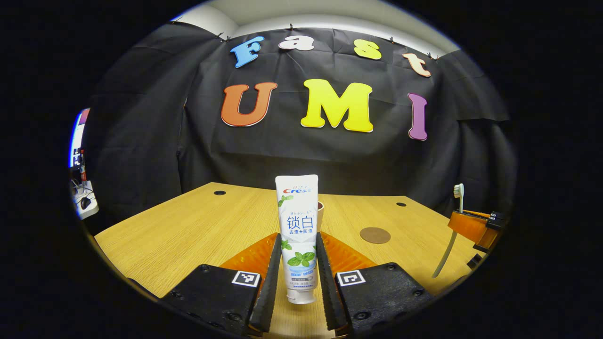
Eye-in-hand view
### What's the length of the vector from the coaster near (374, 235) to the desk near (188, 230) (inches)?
about 18.9 inches

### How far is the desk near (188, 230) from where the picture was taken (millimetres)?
about 268 millimetres

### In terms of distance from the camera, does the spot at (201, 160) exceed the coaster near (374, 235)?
yep

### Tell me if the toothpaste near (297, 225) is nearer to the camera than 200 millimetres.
yep

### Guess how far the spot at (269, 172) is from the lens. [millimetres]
about 693 millimetres

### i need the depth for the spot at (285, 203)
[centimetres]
about 12.0 centimetres

